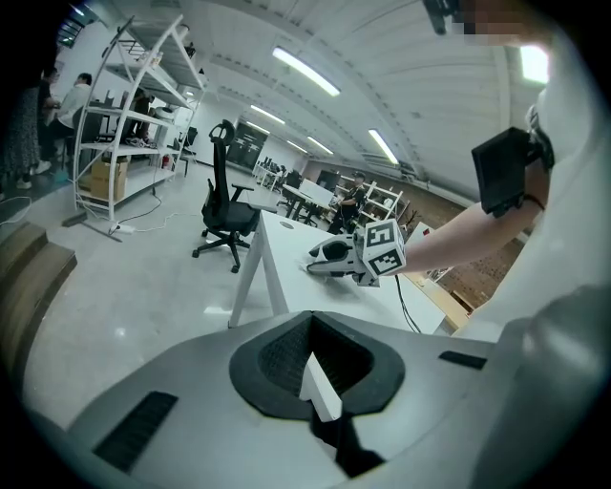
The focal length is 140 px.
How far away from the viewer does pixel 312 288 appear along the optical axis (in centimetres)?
27.3

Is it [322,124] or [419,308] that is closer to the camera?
[419,308]

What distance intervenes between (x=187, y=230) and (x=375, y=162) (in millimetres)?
4981

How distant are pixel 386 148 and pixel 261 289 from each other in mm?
3515

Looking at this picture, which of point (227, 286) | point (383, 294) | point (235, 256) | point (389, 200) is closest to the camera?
point (383, 294)

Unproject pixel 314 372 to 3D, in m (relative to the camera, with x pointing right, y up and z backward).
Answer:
(0.006, -0.147, -0.132)

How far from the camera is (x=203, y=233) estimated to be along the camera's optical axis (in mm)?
1376

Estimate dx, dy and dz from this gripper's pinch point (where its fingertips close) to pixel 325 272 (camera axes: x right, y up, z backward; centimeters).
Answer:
(2.5, -0.9, -18.5)

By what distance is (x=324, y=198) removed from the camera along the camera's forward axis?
2.357 metres

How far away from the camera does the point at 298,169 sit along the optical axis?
579.9 cm

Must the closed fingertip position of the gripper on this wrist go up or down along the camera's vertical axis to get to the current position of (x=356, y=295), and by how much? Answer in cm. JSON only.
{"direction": "down", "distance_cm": 7.4}

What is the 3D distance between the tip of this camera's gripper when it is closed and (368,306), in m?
0.253

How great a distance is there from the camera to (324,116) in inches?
126.47

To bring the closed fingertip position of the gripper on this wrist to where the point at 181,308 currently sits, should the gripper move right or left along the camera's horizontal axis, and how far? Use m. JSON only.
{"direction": "left", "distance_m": 0.824}

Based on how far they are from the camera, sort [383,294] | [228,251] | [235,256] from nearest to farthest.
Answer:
[383,294] → [235,256] → [228,251]

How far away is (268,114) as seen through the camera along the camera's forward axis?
379.6 cm

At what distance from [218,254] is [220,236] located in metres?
0.183

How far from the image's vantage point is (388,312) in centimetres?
31.9

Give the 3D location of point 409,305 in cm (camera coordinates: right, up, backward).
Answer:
(34.5, -21.7, -41.9)

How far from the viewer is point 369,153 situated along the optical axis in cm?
399.8

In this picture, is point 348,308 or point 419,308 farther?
point 419,308

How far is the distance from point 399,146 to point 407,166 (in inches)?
34.20

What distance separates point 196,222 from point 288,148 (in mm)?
5557

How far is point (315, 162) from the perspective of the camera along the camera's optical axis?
18.982ft

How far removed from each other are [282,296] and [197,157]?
7116 millimetres

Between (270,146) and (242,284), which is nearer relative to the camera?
(242,284)

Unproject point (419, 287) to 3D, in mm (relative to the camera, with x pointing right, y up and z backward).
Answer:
(673, -271, -737)
